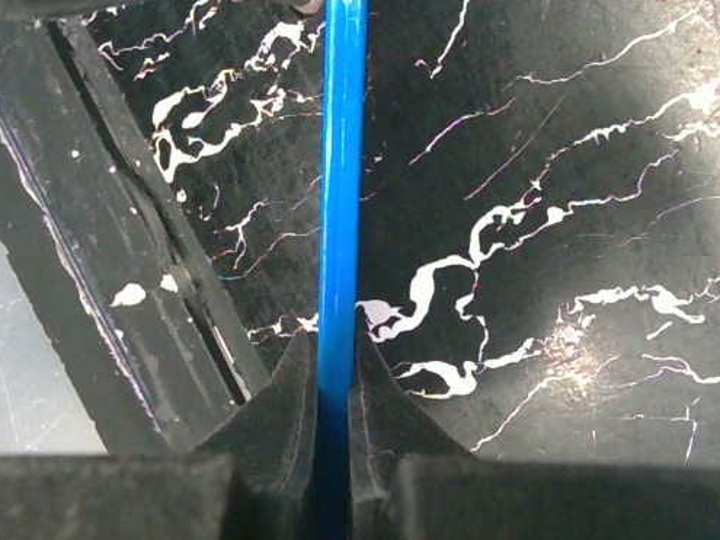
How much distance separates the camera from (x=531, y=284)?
0.917 feet

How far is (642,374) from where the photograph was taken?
0.270m

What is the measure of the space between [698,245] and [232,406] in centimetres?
25.8

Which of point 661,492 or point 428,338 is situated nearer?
point 661,492

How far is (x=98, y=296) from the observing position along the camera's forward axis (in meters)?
0.391

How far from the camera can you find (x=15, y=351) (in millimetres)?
436

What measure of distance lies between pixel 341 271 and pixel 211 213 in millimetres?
261

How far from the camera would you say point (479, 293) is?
290 mm

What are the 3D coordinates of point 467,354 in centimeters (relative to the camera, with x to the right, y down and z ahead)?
(5.1, 4.0, 30.0)

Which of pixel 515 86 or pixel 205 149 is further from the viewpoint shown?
pixel 205 149

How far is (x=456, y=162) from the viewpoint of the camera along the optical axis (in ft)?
0.918

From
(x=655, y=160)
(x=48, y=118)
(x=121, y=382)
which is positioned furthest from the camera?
(x=121, y=382)

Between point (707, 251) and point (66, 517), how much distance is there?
0.869 ft

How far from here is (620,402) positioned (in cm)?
27.6

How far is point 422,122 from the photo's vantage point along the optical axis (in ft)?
0.923

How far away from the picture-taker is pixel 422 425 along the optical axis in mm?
90

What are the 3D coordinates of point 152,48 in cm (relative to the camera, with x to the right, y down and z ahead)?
(-11.1, -11.7, 32.9)

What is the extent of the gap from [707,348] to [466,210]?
11.3cm

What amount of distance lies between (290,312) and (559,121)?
16.3 centimetres

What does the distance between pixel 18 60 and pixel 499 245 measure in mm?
305

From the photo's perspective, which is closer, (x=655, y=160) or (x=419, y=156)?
(x=655, y=160)

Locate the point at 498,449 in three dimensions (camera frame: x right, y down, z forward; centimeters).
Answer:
(6.6, 8.6, 30.5)

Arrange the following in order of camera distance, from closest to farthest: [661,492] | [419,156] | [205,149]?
[661,492] → [419,156] → [205,149]
